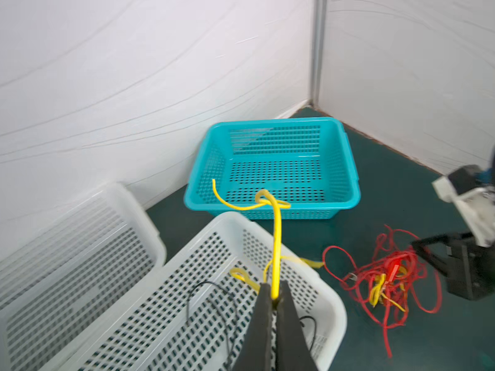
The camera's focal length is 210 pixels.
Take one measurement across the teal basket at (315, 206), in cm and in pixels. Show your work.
True size ≈ 36.1 cm
Opposite edges: (190, 174), (355, 166)
Apparent size = √((355 - 190)² + (174 - 166)²) = 165 px
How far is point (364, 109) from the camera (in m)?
0.676
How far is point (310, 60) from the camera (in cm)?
70.7
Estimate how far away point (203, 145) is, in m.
0.524
